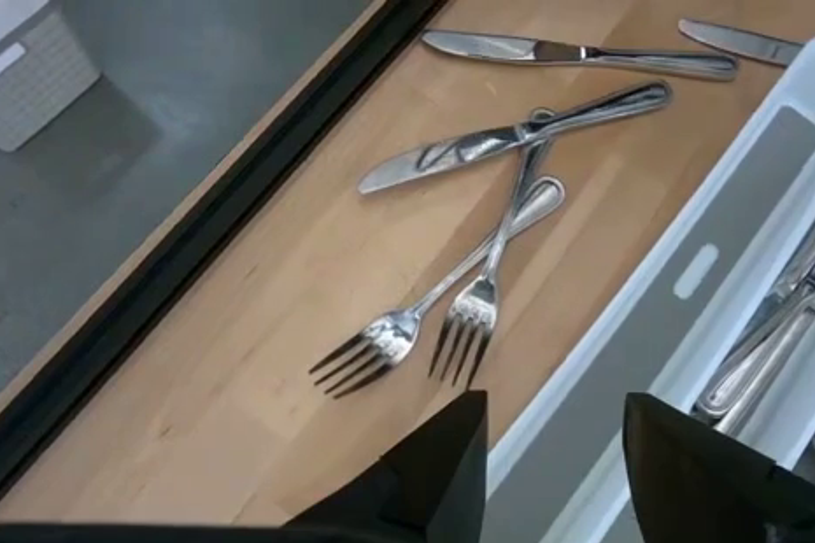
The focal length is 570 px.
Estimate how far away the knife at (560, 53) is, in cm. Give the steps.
Physical size ≈ 21.5 cm
Edge pixels: (426, 42), (737, 69)
Size in the image = √((737 − 426)² + (69 − 42)²) = 312 px
Depth = focal length × physical size / size in the image = 570 × 21.5 / 312 = 39.3 cm
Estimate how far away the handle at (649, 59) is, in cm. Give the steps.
Physical size ≈ 10.7 cm
Edge pixels: (586, 52), (736, 69)
Size in the image = √((736 − 586)² + (69 − 52)²) = 151 px
Depth = focal length × physical size / size in the image = 570 × 10.7 / 151 = 40.4 cm
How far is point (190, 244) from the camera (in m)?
0.307
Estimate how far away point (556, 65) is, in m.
0.378
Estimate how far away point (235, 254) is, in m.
0.323
